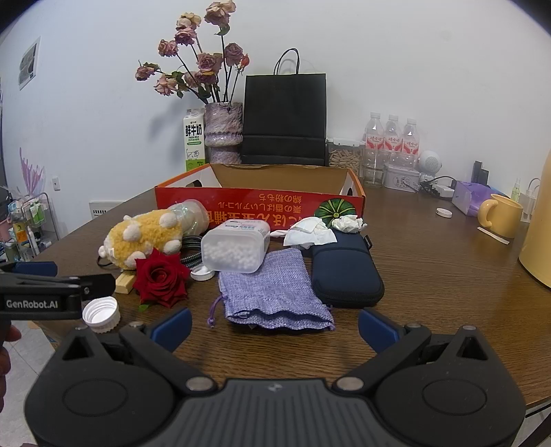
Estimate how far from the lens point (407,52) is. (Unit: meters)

roughly 0.580 meters

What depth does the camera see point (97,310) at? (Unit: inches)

roughly 8.3 inches

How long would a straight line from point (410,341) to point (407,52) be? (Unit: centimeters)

roughly 93.6 centimeters

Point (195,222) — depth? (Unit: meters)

roughly 0.347 meters

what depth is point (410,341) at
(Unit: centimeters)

roughly 7.5 centimeters

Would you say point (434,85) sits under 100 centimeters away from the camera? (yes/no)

yes

